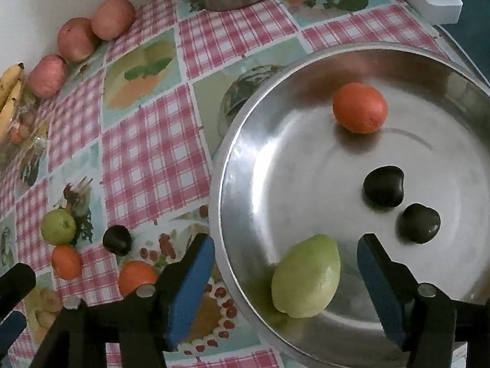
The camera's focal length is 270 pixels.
[request] The orange tangerine is the goal: which vertical direction on screen gets the pale green guava there?
[reply] Up.
[request] In this gripper camera view, is the orange tangerine narrow enough to fit between fingers that open to 20 mm?
[reply] No.
